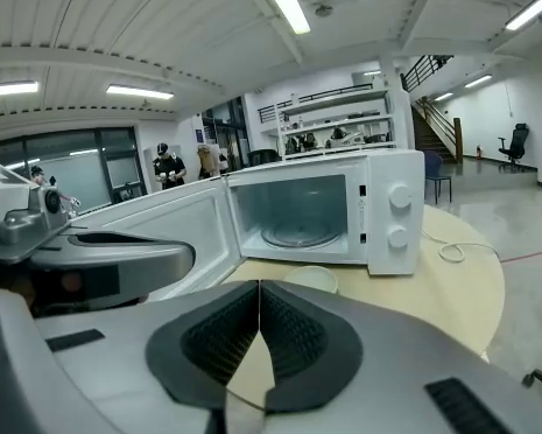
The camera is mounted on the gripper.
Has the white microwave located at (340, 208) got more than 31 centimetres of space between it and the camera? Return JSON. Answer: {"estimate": true}
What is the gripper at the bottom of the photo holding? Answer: Nothing that can be seen.
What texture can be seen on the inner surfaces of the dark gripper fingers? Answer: They have a fine, raised grid-like texture.
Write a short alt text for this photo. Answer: A gripper's view of an open white microwave on a round table in a large, brightly lit indoor space.
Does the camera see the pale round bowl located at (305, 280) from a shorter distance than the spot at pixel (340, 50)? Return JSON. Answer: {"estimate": true}
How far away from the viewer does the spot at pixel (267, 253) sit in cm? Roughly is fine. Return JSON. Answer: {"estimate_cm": 48}
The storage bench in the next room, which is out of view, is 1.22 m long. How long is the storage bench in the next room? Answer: The storage bench in the next room is 1.22 m long.
